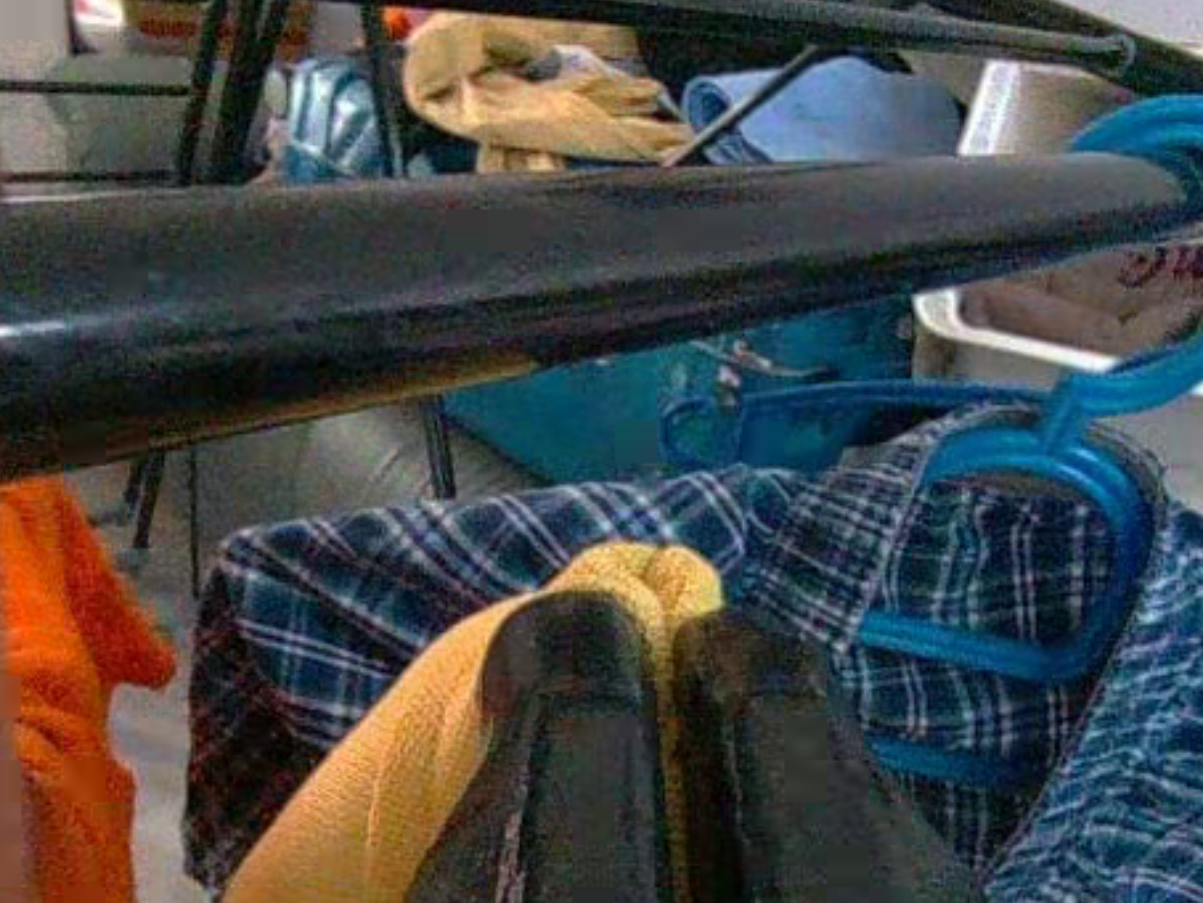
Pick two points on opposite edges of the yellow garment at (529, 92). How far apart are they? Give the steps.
Real size ≈ 21.2 cm
Endpoints: (406, 92), (661, 92)
Apparent size = 661 - 406 = 255 px
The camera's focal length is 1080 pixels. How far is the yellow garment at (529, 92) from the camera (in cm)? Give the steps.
Depth = focal length · real size / apparent size = 1080 · 21.2 / 255 = 89.8 cm
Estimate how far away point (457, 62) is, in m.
0.85
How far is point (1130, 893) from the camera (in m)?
0.24
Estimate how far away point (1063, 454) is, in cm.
24.4
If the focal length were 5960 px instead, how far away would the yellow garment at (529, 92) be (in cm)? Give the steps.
Depth = focal length · real size / apparent size = 5960 · 21.2 / 255 = 495.5 cm
